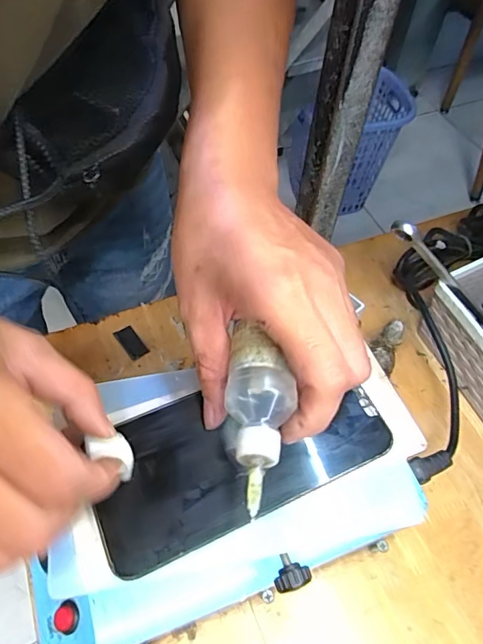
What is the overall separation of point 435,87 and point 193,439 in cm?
197.9

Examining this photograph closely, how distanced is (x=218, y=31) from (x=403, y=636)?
0.409 meters

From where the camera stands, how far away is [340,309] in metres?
0.225

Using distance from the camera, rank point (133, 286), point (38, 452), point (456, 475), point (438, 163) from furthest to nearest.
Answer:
point (438, 163) → point (133, 286) → point (456, 475) → point (38, 452)

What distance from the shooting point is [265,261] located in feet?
0.717

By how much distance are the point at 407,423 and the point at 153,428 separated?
0.142 m

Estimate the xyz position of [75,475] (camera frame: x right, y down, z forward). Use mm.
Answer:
(-67, 62, 189)

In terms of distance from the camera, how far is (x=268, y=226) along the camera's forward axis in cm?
23.5

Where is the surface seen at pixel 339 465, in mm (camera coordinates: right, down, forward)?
(52, 76, 247)

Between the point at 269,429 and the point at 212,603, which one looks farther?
the point at 212,603

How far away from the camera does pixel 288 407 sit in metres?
0.221

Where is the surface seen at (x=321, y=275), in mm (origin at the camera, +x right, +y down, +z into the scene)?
(38, -23, 225)

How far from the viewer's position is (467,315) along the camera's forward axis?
37.8 centimetres

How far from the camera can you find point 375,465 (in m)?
0.255

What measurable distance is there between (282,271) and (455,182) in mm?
1685

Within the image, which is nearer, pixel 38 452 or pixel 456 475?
pixel 38 452

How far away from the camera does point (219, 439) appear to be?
9.78 inches

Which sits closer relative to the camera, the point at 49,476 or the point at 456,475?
the point at 49,476

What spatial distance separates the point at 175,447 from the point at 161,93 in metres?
0.228

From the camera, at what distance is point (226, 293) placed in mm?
228

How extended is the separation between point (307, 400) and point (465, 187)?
1672 mm

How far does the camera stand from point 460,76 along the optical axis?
1.743 m

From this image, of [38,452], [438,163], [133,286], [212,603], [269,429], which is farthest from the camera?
[438,163]
